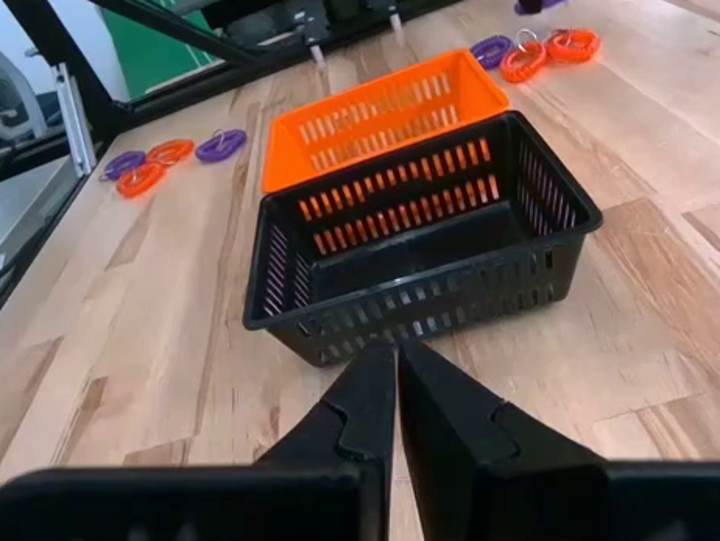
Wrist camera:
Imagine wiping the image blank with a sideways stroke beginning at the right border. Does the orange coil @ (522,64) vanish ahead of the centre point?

Yes.

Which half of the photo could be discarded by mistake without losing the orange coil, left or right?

Left.

